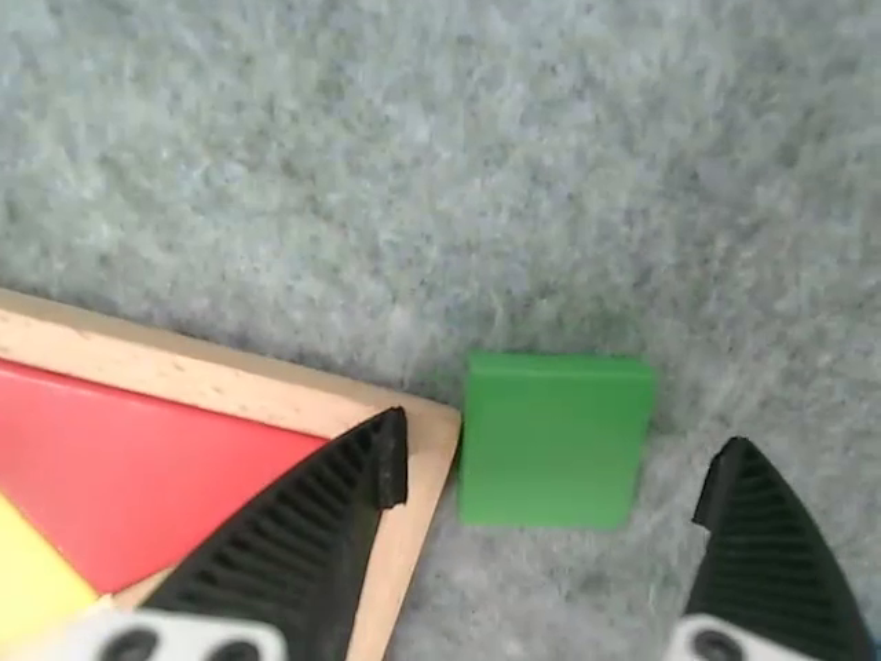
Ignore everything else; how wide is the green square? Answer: approximately 3.5 cm
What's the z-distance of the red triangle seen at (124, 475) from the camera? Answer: approximately 12.3 cm
